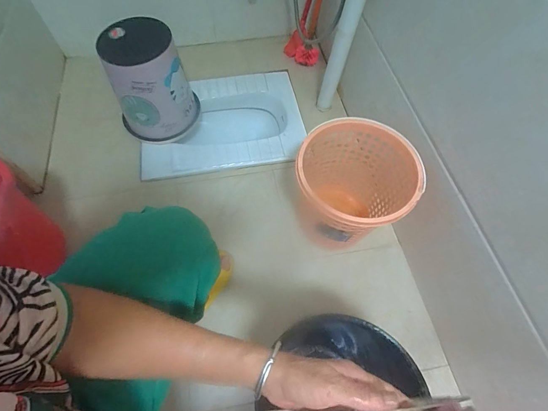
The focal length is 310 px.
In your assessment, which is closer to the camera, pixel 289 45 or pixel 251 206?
pixel 251 206

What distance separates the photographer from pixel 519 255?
54.6cm

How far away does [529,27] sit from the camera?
0.48m

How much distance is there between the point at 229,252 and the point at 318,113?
2.020 ft

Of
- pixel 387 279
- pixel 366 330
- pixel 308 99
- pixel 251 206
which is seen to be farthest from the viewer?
pixel 308 99

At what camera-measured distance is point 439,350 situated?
2.468 feet

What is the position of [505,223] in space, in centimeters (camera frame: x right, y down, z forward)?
(39.6, 3.1, 56.2)

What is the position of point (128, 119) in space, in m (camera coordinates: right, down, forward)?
(-0.467, -0.275, 0.957)

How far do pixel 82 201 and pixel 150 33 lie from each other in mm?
546

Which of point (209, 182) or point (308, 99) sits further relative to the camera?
point (308, 99)

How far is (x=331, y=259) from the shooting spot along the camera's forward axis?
0.86m

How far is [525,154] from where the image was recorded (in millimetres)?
511

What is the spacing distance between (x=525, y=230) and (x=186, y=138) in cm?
90.7

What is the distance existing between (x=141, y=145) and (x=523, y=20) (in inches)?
38.42

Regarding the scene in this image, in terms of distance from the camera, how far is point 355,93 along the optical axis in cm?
106.6

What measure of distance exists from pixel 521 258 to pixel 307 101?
83.7cm

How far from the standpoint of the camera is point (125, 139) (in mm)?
1041

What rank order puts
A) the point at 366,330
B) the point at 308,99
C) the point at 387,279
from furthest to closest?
the point at 308,99
the point at 387,279
the point at 366,330

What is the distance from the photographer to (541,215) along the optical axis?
50.0 cm

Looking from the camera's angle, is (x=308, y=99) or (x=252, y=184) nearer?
(x=252, y=184)

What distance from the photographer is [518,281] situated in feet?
1.81

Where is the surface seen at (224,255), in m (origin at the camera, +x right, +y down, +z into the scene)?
(-0.137, 0.135, 0.829)

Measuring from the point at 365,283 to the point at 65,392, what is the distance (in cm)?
69.6
